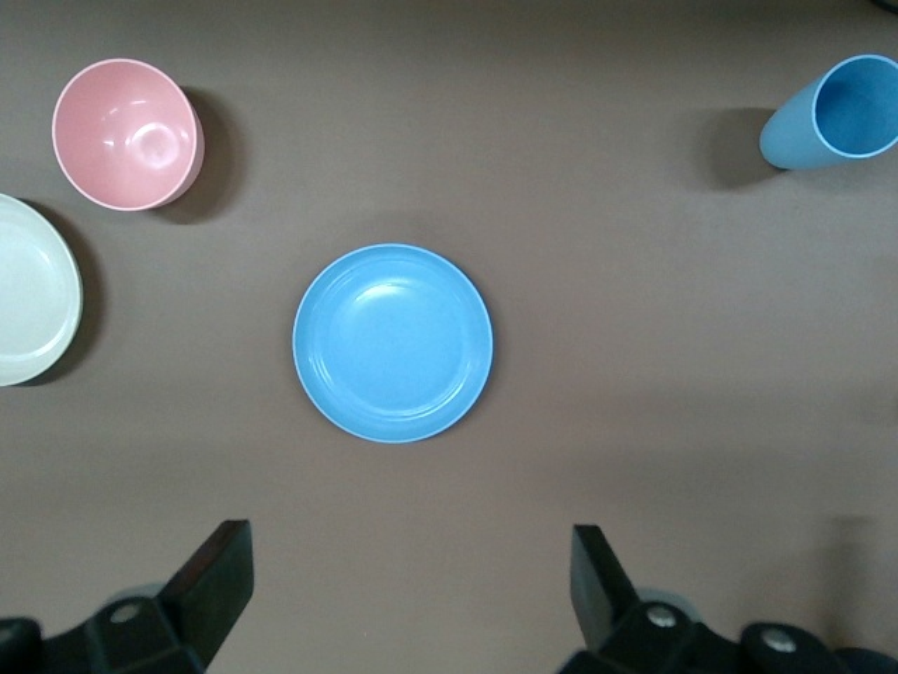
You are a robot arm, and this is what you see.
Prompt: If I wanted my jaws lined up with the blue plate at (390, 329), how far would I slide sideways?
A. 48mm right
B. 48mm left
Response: B

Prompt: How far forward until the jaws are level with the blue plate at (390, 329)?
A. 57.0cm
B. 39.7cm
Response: B

